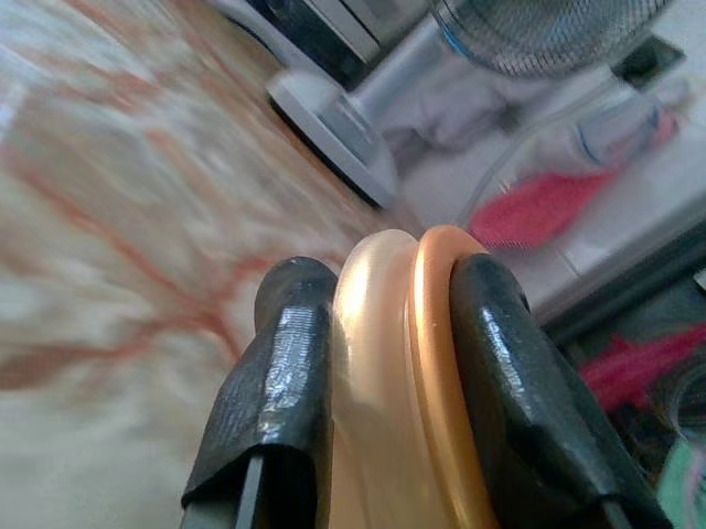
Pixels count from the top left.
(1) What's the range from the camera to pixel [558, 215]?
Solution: It's 82.1 centimeters away.
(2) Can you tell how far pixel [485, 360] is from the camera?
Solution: Somewhere near 6.4 centimeters.
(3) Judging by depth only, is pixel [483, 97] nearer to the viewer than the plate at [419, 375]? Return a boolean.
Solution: False
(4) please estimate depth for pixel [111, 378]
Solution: Close to 17.4 centimeters.
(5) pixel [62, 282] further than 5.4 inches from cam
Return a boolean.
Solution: True
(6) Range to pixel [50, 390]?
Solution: Around 15.3 centimeters.
